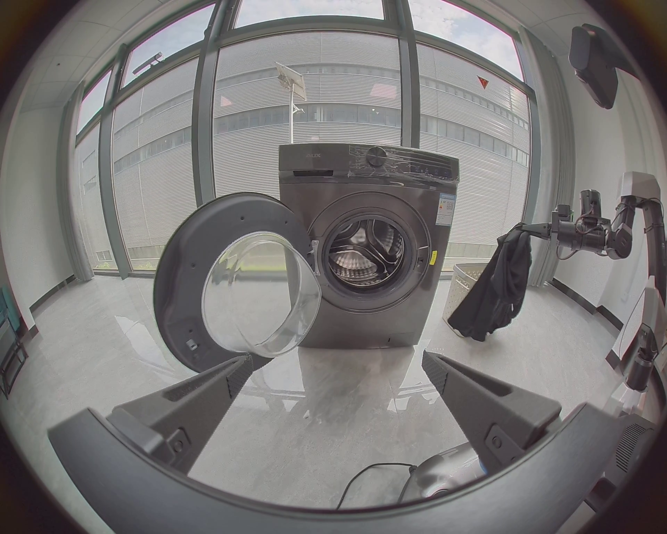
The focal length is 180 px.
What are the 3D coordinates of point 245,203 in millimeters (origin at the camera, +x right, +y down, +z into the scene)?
(-173, -123, 320)

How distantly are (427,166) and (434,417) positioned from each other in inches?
33.72

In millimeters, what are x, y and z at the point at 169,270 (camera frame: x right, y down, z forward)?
(-268, 7, 230)

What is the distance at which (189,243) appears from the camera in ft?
0.79

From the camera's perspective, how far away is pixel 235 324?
34.2 cm

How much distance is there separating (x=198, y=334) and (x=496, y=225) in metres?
2.12

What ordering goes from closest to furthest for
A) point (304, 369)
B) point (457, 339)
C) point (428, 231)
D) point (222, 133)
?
point (428, 231)
point (304, 369)
point (457, 339)
point (222, 133)

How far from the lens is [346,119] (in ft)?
3.34

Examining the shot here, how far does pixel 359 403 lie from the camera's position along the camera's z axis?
55.9 centimetres

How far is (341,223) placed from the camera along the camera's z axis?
56.5cm

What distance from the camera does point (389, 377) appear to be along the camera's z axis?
65.7cm

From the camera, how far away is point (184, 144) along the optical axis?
37.85 inches

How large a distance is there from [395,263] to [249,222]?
784 millimetres

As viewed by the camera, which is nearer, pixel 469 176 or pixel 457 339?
pixel 457 339

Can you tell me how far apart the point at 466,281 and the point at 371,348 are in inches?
22.60

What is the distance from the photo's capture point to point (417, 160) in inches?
18.55

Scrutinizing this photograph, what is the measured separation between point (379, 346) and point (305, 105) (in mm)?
1543

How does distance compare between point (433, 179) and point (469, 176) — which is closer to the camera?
point (433, 179)

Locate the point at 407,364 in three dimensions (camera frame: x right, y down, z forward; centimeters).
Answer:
(33.1, 44.0, 71.0)

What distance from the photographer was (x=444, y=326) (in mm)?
919

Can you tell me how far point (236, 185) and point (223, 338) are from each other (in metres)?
1.25

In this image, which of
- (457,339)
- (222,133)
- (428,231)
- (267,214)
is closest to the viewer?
(267,214)
